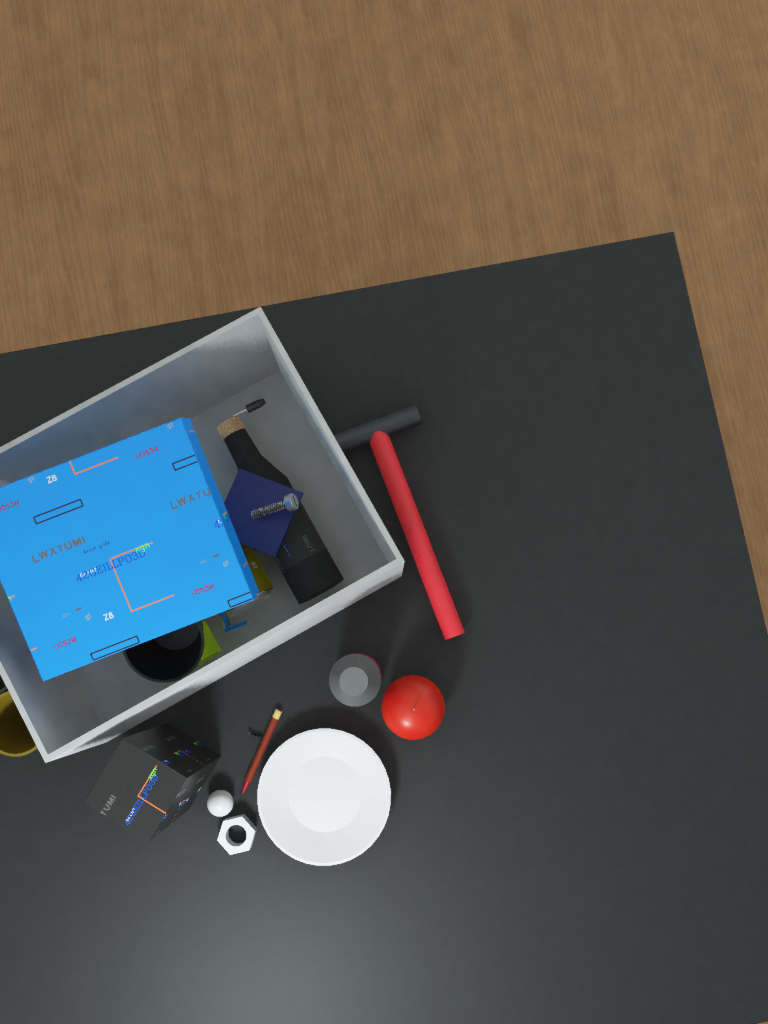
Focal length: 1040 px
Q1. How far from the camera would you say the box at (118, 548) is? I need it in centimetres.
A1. I'd say 102 centimeters.

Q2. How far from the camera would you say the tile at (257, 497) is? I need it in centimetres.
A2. I'd say 119 centimeters.

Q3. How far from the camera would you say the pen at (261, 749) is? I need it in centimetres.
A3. I'd say 121 centimeters.

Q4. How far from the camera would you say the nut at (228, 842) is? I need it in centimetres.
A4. I'd say 119 centimeters.

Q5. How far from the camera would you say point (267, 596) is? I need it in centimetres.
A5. I'd say 121 centimeters.

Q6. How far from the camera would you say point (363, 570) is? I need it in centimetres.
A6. I'd say 125 centimeters.

